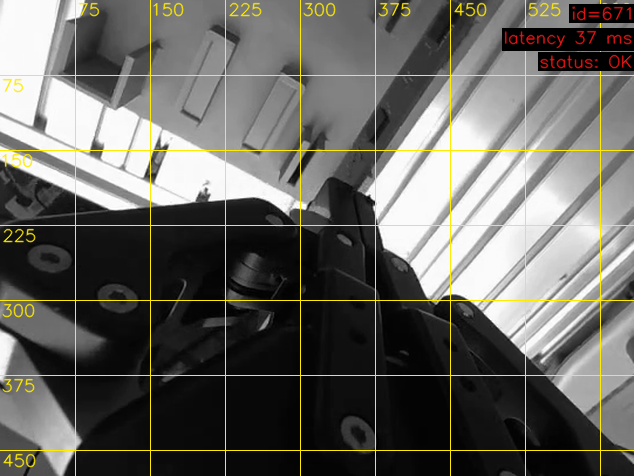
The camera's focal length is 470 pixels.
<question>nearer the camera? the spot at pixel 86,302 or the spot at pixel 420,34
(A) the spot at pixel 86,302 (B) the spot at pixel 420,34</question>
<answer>A</answer>
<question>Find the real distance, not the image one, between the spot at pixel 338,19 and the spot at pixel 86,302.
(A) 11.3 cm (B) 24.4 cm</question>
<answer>B</answer>
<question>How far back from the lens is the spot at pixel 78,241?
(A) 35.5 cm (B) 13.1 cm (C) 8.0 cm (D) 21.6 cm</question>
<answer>C</answer>
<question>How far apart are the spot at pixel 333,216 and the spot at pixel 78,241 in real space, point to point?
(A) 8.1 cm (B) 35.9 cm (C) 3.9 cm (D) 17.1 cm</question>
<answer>A</answer>
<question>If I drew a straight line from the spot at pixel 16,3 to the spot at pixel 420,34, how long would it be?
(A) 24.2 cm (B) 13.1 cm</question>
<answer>A</answer>
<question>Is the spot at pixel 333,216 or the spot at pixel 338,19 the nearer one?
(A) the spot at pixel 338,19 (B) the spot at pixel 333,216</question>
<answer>B</answer>
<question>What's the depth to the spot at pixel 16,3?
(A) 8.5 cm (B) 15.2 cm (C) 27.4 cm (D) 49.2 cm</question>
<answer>C</answer>
